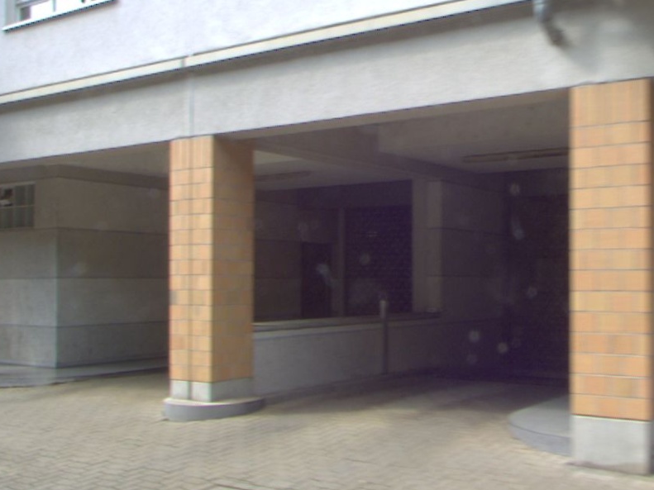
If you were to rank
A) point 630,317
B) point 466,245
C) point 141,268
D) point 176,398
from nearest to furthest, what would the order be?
point 630,317 → point 176,398 → point 466,245 → point 141,268

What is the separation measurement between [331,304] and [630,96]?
12006 millimetres

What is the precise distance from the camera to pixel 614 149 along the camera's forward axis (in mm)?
5800

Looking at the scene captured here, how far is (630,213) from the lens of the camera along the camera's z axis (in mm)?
5729

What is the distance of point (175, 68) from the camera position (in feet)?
28.8

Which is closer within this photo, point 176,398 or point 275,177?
point 176,398

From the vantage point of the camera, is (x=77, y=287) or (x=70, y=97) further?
(x=77, y=287)

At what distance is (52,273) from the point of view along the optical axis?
491 inches

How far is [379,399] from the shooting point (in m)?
9.09

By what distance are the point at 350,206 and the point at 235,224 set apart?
6977mm

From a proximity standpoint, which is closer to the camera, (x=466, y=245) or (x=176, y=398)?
(x=176, y=398)

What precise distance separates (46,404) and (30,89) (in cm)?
369

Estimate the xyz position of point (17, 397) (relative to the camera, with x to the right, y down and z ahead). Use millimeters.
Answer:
(-3667, 1770, 10435)

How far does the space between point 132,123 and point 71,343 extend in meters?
4.44

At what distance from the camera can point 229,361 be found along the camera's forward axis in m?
8.61

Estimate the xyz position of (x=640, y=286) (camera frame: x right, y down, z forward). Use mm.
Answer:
(2287, 289, 5669)

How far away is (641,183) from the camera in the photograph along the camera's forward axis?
567 centimetres

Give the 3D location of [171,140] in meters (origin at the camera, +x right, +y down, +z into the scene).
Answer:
(-1.61, -1.06, 8.99)

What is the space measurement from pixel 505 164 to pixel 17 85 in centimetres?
651

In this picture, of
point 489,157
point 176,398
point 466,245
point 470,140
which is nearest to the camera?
point 176,398

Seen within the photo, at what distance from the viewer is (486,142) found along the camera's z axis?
32.6ft

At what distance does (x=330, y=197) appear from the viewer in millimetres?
15881

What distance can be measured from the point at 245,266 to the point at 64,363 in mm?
4811
